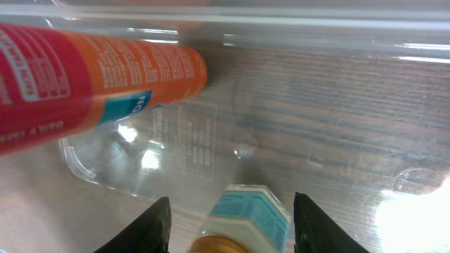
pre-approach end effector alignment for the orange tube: Left: 3.3 centimetres, up: 5.9 centimetres.
